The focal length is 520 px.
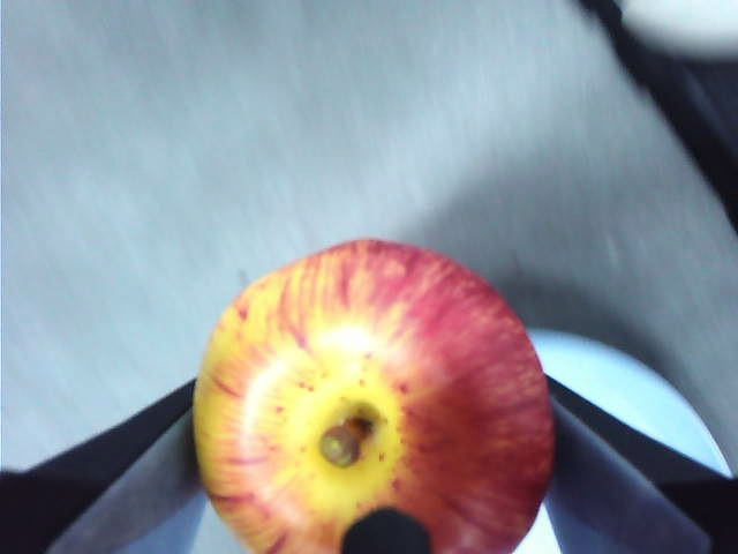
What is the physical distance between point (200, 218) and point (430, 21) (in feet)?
0.422

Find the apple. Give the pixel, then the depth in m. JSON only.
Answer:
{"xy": [375, 398], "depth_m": 0.084}

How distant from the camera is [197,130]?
0.703ft

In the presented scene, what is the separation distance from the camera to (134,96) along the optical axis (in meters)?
0.212

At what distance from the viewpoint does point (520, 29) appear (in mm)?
227

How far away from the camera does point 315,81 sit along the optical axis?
219 mm

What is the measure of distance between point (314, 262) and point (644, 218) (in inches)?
7.55

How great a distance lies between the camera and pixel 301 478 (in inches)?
3.29

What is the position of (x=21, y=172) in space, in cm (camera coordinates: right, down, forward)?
(-14.2, -4.1, 20.8)

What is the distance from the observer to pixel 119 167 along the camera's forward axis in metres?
0.212

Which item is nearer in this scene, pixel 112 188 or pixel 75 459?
pixel 75 459

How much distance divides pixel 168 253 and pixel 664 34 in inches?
8.76

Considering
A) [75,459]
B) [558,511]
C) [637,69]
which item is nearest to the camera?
[75,459]

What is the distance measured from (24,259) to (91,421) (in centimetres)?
7.1

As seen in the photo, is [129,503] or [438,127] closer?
[129,503]

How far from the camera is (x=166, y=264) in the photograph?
0.701 feet

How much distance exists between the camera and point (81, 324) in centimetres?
21.1

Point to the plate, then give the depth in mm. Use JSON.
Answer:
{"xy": [629, 394], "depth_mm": 235}

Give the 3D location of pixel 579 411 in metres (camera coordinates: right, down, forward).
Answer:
(0.041, 0.028, 0.105)
